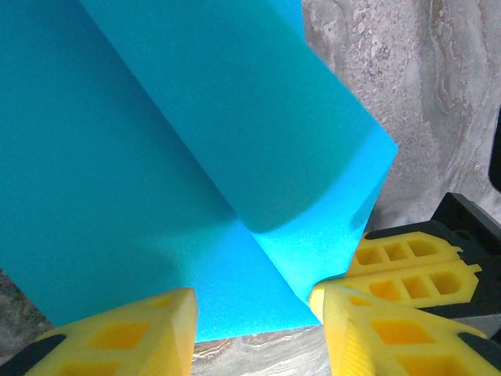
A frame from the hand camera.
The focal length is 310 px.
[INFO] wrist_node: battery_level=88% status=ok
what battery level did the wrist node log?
The wrist node logged a battery level of 88%.
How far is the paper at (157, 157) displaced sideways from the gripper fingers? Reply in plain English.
Best guess: 25 millimeters to the left.
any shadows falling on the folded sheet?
Yes, broad soft-edged shadows fall across the sheet, leaving some parts brighter.
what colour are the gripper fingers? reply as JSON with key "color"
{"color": "yellow"}
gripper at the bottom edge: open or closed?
open, fingers apart
